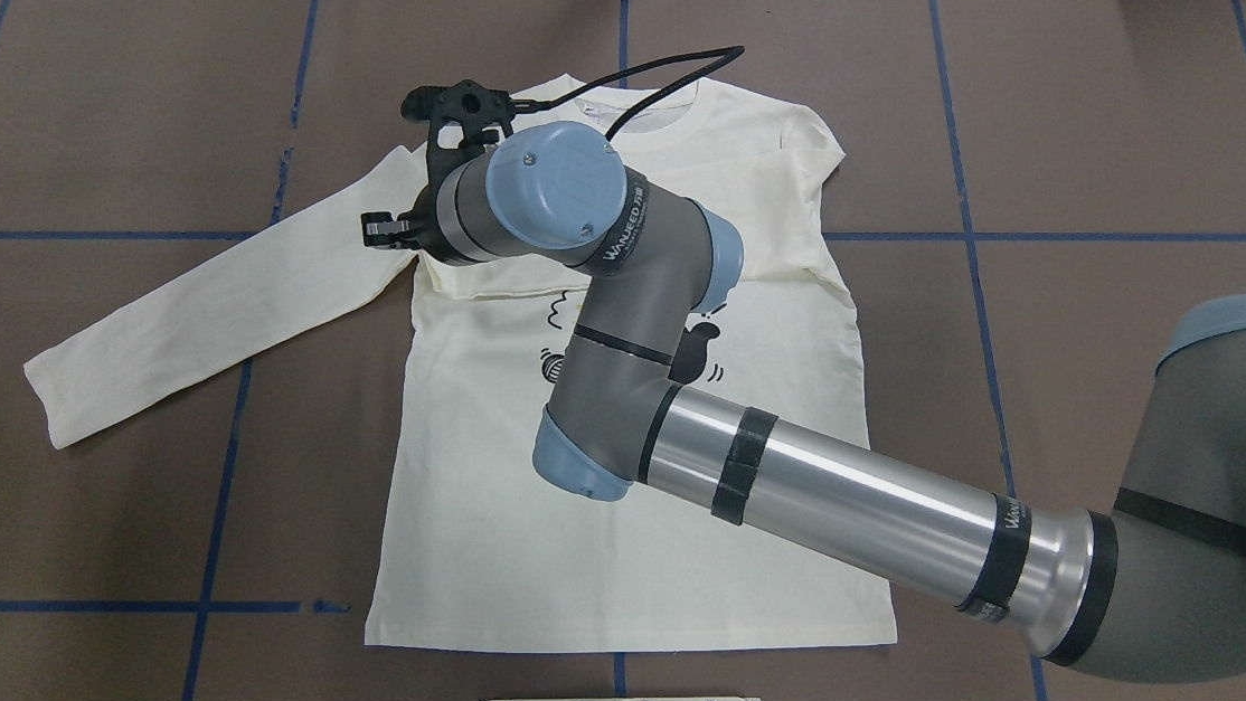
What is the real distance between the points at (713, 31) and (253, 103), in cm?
57.9
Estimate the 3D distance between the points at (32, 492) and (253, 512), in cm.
22.5
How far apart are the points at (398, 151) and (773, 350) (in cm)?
49.2
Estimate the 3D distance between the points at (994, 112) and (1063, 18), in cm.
18.7
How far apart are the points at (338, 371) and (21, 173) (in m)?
0.471
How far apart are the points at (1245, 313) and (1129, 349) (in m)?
0.453
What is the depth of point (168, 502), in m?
0.790
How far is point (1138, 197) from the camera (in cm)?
92.9
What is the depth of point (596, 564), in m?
0.767
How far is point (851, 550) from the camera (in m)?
0.496
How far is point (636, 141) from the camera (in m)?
0.939
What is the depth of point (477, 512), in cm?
78.6
